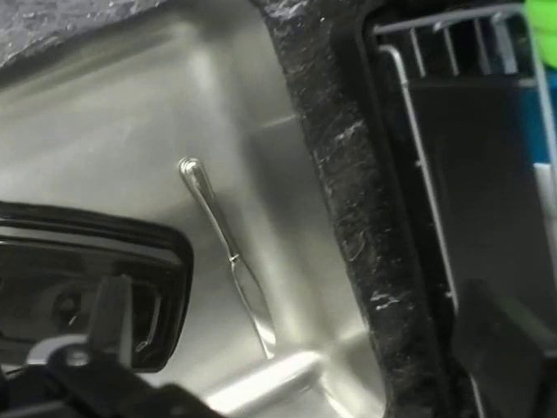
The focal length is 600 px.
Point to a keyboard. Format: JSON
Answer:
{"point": null}
Locate the knife with one point. Format: JSON
Answer:
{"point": [228, 246]}
